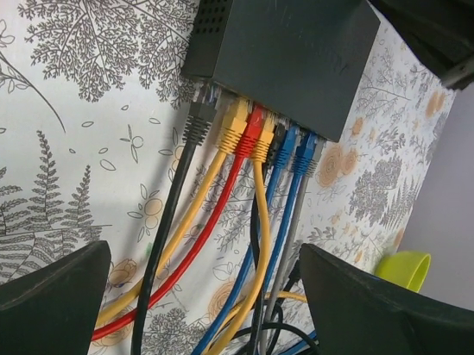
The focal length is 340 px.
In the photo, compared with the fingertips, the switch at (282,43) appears higher.
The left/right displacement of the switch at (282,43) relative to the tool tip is 4.5 centimetres right.
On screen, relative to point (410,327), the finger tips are higher.
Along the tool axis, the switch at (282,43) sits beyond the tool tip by 11.9 centimetres.
